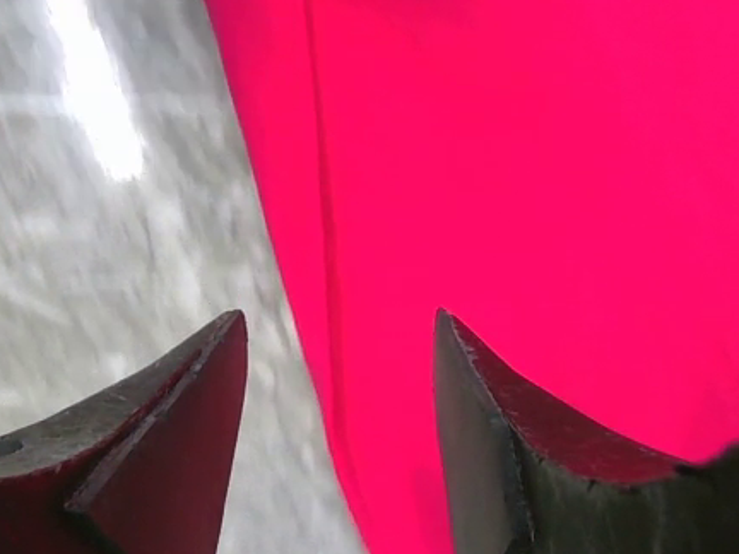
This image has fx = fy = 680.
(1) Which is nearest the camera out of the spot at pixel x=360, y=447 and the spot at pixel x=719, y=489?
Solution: spot at pixel x=719, y=489
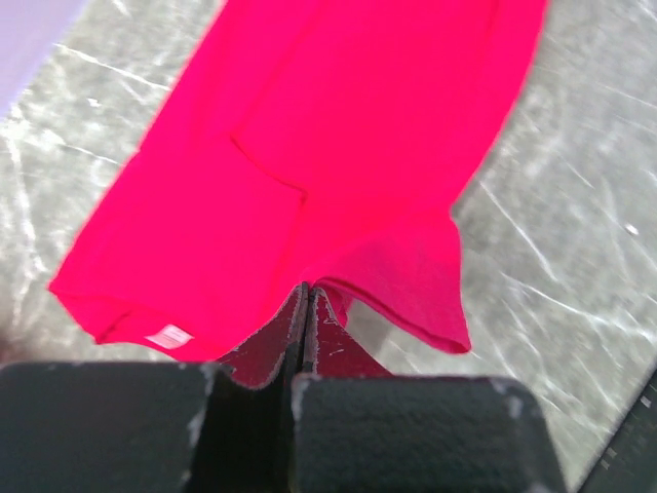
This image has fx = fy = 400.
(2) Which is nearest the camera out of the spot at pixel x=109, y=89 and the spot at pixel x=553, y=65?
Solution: spot at pixel x=553, y=65
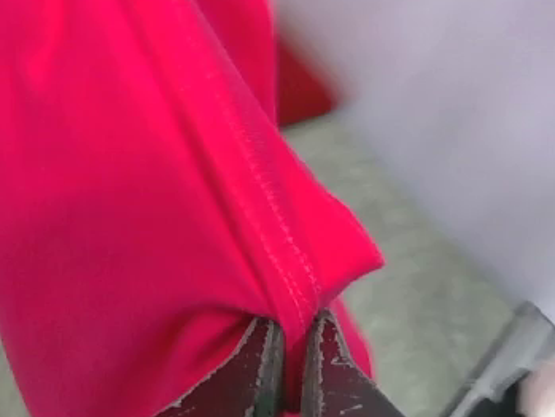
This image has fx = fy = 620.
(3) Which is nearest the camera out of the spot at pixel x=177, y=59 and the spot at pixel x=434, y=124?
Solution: spot at pixel x=177, y=59
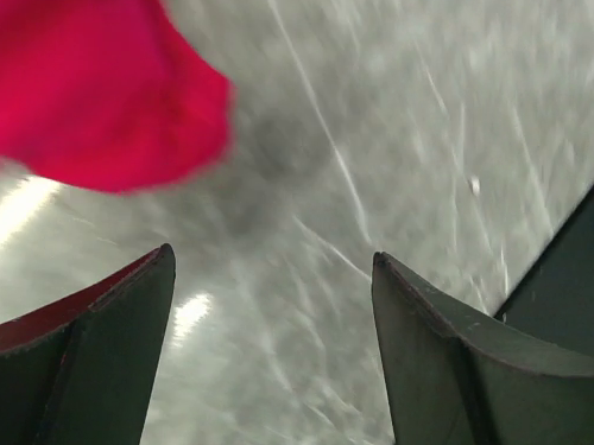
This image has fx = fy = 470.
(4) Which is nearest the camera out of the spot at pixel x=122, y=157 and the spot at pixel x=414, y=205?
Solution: spot at pixel x=122, y=157
